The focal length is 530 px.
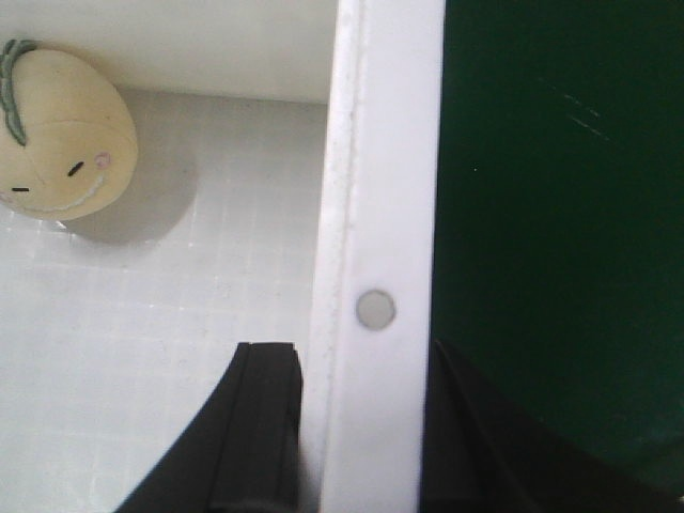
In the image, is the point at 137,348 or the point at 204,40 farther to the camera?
the point at 137,348

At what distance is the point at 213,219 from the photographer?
30.9 cm

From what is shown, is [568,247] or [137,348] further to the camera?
[568,247]

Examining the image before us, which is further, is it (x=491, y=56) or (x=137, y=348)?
(x=491, y=56)

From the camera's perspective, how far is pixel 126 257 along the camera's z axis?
30.7cm

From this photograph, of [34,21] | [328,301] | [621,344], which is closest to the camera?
[328,301]

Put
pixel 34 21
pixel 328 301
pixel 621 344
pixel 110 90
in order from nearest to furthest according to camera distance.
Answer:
pixel 328 301
pixel 34 21
pixel 110 90
pixel 621 344

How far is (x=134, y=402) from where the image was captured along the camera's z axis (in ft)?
0.95

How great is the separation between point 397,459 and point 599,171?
0.33 meters

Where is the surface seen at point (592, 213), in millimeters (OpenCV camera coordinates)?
(164, -18, 353)

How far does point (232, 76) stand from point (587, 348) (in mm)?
268

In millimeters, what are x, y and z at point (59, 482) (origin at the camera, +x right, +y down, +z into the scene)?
(-151, 129, 285)

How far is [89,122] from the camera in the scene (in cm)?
26.8

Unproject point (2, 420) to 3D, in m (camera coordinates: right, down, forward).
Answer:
(-0.181, 0.096, 0.284)

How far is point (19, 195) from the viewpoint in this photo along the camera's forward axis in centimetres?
24.0

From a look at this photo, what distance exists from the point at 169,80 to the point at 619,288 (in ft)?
0.99

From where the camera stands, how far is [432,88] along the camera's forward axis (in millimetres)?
92

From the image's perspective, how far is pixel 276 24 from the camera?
0.23 metres

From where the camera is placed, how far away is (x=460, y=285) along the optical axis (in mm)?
347

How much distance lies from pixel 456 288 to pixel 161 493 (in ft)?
0.96

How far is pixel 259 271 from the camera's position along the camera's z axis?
0.30 metres

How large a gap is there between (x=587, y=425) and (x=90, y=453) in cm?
28.5

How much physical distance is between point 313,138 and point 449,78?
118mm
